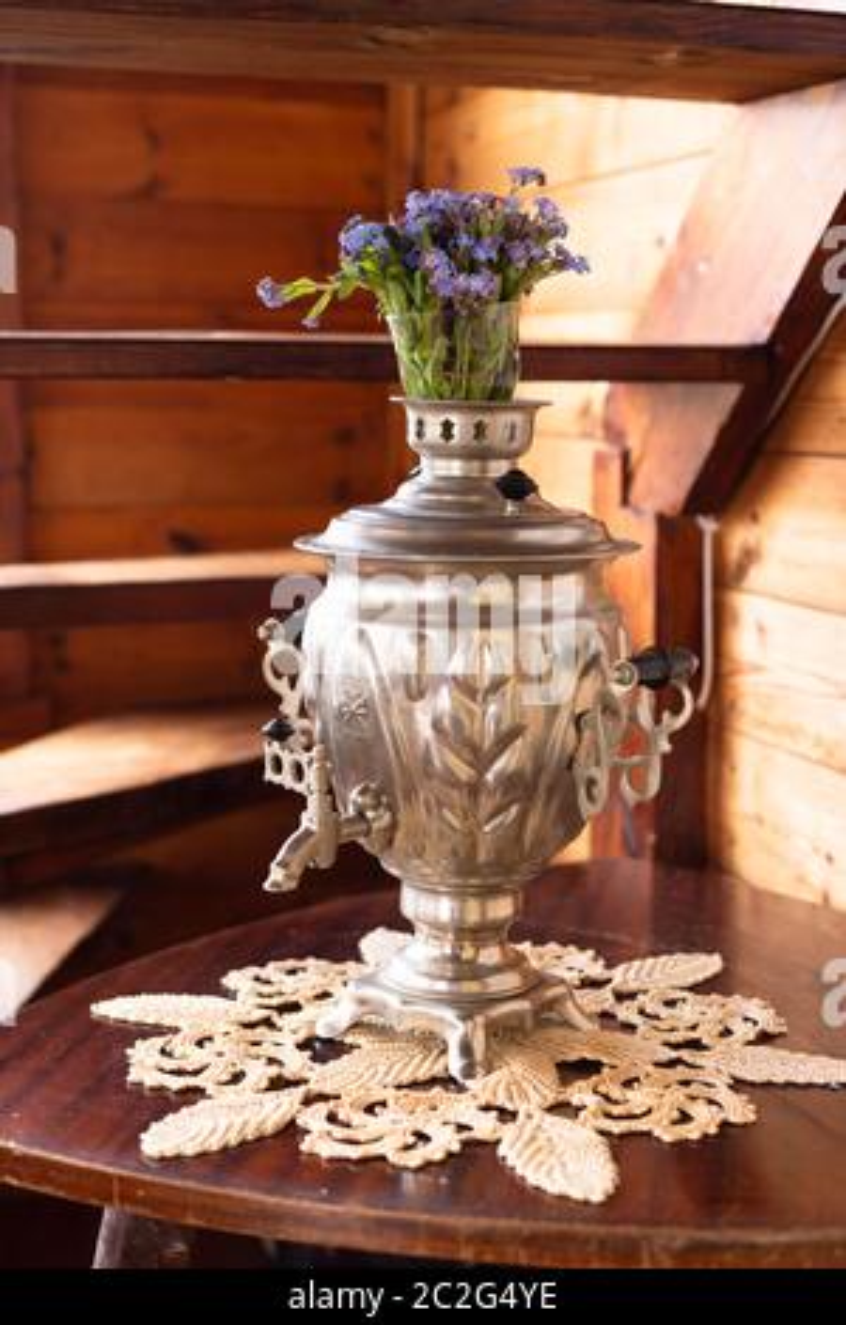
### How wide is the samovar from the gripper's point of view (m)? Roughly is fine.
0.3 m

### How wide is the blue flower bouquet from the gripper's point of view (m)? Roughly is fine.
0.2 m

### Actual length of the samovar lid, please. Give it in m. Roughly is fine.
0.2 m

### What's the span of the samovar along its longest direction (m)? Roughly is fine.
0.4 m

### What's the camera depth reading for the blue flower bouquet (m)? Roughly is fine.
1.9 m

